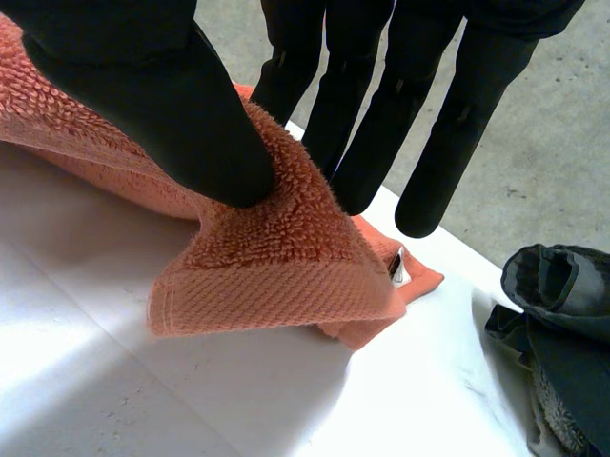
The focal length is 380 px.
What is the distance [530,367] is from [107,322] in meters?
0.310

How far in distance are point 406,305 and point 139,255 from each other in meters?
0.216

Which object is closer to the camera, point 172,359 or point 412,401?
point 172,359

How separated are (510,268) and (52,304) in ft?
1.149

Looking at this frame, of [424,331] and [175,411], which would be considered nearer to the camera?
[175,411]

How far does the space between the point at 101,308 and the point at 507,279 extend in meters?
0.322

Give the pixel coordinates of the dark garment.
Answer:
(561,315)

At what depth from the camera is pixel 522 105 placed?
53.8cm

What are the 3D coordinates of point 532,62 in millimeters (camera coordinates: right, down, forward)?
(323, -229, 521)

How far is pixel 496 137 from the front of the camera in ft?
1.840

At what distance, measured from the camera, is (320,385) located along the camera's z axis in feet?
0.641

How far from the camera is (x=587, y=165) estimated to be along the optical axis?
1.727ft

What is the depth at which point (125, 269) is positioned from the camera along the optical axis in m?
0.189

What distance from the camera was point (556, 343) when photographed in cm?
25.0

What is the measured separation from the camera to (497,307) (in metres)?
0.356

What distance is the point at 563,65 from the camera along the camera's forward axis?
50.9 cm

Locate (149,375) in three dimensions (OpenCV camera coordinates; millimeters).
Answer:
(-62, 61, 152)

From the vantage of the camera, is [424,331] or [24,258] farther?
[424,331]
